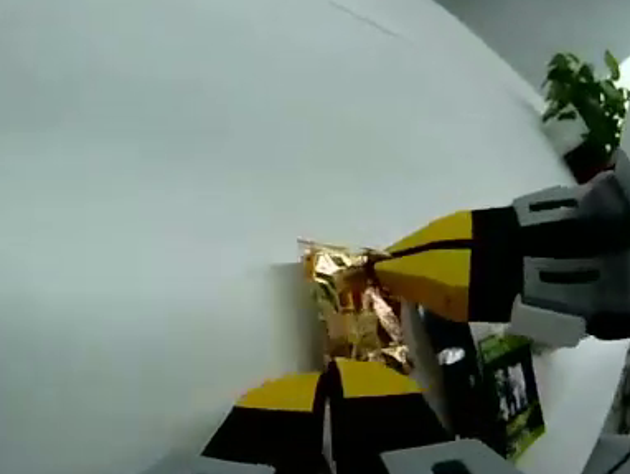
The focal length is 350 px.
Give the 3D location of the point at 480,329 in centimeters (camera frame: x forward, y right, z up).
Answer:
(19.9, 10.5, -6.1)

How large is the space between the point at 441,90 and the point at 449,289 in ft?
1.13

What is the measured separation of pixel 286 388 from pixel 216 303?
4.4cm

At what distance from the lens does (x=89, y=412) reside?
82 mm

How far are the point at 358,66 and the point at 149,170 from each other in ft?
0.74

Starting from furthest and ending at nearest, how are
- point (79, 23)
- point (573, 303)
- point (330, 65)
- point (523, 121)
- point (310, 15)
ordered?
point (523, 121), point (310, 15), point (330, 65), point (79, 23), point (573, 303)

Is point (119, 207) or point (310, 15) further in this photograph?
point (310, 15)

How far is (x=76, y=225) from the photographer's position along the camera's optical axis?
10.4 cm

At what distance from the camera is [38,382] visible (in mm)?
75

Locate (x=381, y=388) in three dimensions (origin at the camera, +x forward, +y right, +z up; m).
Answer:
(0.092, 0.019, -0.043)

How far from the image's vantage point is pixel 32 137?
10.3 centimetres

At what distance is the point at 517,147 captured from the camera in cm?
49.0

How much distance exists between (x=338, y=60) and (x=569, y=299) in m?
0.25

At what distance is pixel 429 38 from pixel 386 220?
48.6 cm

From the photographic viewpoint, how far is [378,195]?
0.21 meters

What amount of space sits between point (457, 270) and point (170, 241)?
0.11 m

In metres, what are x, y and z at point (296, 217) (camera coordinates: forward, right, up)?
(0.164, -0.009, 0.009)

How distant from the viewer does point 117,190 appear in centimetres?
11.9

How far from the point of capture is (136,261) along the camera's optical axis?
11.3cm

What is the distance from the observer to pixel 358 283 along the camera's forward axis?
0.15 metres

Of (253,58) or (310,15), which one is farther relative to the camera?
(310,15)

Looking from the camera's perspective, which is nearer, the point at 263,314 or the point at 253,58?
the point at 263,314

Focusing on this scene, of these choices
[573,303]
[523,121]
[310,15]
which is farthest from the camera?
[523,121]
